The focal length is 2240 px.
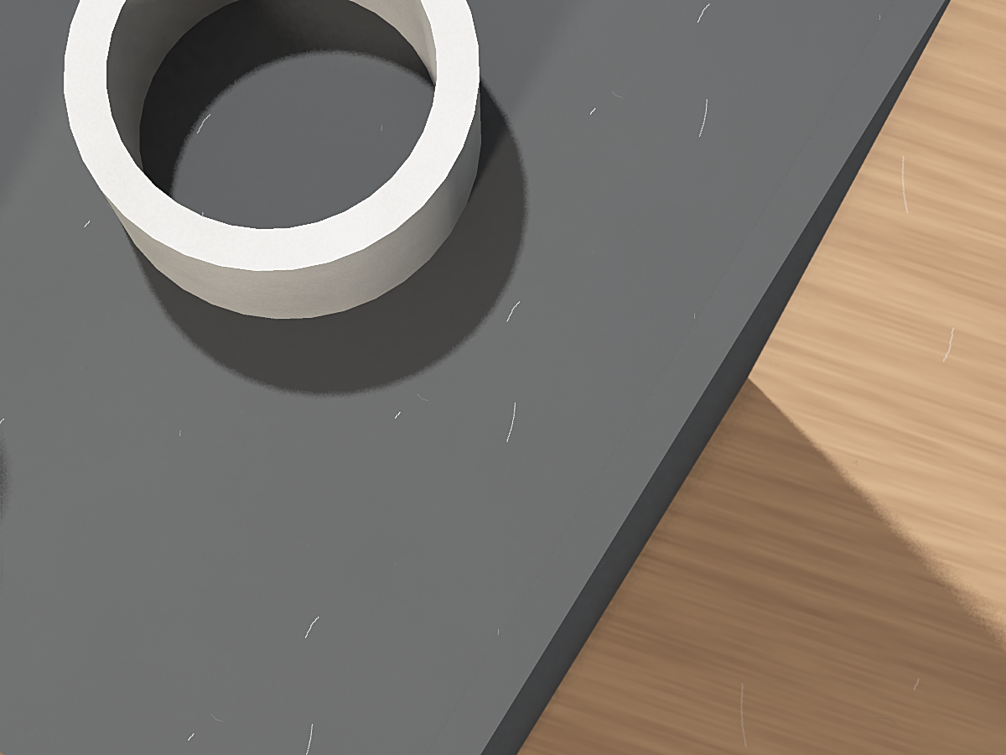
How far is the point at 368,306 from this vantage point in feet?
1.81

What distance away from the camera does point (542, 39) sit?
0.57 metres

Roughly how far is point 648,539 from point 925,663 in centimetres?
14.9

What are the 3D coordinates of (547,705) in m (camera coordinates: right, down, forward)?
(0.022, 0.160, 1.094)

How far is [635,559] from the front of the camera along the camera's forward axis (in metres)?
1.11

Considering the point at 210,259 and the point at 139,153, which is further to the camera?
the point at 139,153

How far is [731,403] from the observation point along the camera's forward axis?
3.688 ft

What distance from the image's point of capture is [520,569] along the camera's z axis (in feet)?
1.77

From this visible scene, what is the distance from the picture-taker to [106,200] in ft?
1.83

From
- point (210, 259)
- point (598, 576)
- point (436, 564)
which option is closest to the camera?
point (210, 259)

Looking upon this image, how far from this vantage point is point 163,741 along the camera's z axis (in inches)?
20.89

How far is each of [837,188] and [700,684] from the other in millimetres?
516

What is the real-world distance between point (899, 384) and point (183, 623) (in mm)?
663

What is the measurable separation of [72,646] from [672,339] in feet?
0.54

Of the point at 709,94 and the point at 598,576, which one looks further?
the point at 598,576

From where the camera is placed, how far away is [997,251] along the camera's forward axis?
1.15 metres

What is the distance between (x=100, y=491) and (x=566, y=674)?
1.936 feet

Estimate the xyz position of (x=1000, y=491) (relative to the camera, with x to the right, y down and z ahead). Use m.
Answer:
(0.250, 0.057, 1.125)

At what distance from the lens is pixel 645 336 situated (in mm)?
550

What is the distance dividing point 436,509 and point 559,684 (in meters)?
0.58

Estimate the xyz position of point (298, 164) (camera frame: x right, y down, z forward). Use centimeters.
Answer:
(-5.1, -5.3, 55.9)

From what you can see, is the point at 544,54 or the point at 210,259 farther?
the point at 544,54

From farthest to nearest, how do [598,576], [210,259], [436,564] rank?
[598,576]
[436,564]
[210,259]
